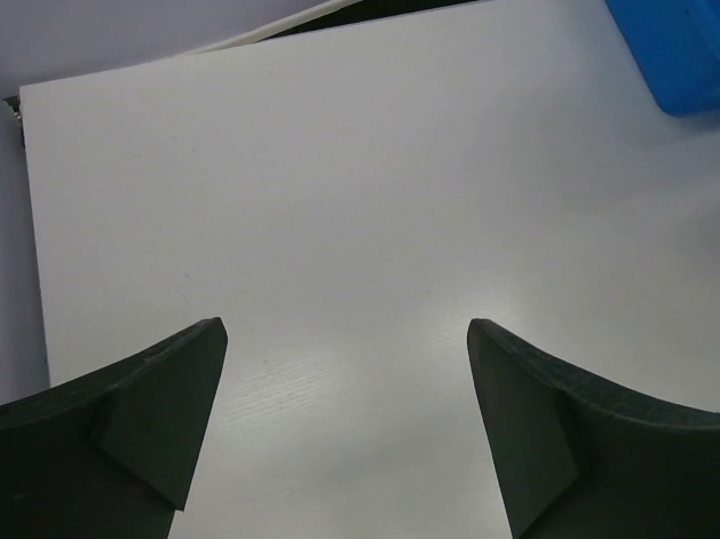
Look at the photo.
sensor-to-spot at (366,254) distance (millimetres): 498
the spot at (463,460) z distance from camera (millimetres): 438
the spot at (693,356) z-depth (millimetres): 484
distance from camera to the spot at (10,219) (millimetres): 506
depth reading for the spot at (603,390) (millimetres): 84
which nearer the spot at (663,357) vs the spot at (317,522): spot at (317,522)
